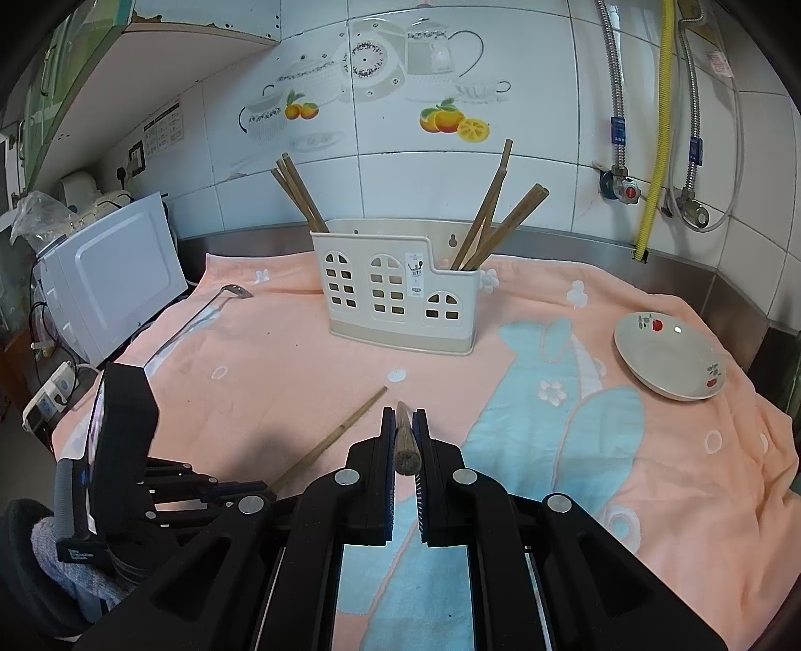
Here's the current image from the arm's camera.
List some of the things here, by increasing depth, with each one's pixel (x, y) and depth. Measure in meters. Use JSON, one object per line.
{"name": "water valve", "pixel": [615, 184], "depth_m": 0.299}
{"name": "white plastic basket", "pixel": [388, 282], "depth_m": 0.332}

